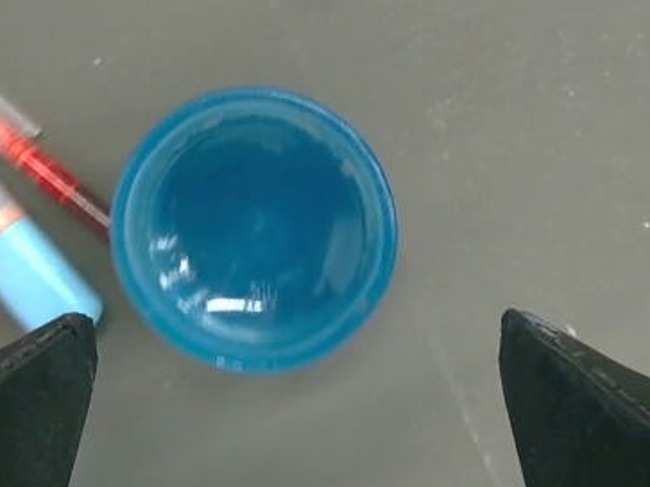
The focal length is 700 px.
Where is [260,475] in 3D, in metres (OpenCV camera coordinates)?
(-0.022, 0.078, 0.236)

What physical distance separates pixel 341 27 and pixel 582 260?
105 millimetres

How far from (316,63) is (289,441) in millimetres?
123

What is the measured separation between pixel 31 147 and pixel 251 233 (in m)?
0.095

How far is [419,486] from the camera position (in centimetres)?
23.5

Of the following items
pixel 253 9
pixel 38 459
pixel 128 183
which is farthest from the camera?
pixel 253 9

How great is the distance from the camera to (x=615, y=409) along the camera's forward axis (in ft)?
0.317

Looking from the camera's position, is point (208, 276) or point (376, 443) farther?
point (376, 443)

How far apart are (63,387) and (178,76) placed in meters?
0.119

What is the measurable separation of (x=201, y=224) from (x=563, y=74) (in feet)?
0.405

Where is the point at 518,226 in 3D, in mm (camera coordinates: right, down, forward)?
(61, -5, 223)

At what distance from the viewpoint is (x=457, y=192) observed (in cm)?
22.2

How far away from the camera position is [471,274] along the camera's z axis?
0.739ft

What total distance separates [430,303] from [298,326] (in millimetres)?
76

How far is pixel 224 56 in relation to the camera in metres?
0.217

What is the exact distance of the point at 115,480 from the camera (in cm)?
23.7

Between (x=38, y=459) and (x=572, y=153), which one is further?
(x=572, y=153)

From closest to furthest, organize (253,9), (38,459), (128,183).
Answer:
(38,459)
(128,183)
(253,9)

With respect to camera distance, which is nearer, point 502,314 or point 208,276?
point 208,276

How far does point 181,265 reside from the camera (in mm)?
163

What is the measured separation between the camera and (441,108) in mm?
218

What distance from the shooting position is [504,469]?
234 millimetres

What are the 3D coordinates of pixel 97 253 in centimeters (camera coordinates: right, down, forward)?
(-7.5, 0.3, 22.6)
